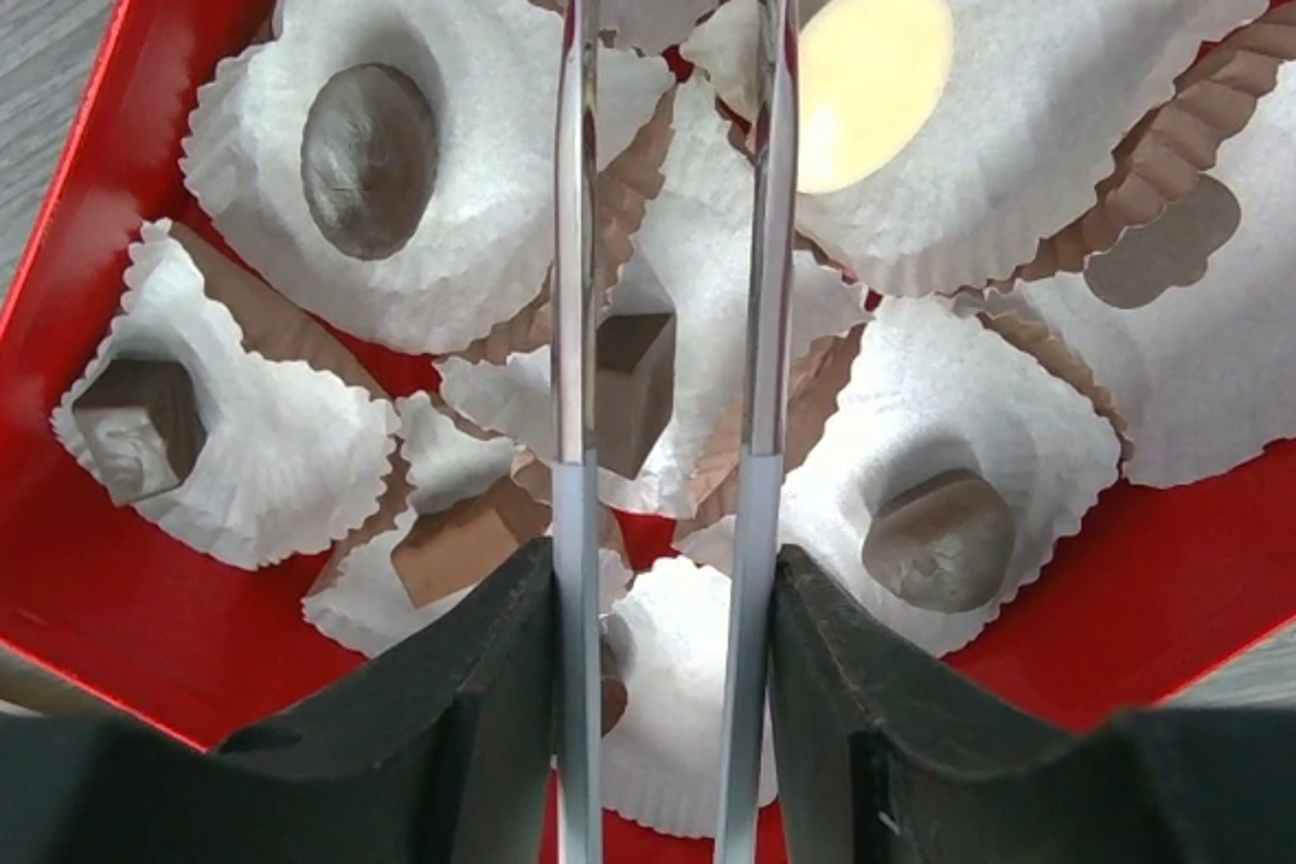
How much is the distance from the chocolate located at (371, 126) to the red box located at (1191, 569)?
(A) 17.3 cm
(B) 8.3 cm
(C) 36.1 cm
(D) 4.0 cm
A
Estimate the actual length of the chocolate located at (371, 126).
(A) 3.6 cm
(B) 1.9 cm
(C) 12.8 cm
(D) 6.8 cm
A
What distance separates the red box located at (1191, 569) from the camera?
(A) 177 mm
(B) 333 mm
A
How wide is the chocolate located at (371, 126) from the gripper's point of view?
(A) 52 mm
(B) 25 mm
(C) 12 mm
B
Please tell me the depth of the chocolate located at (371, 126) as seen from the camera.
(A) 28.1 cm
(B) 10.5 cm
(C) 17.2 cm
C
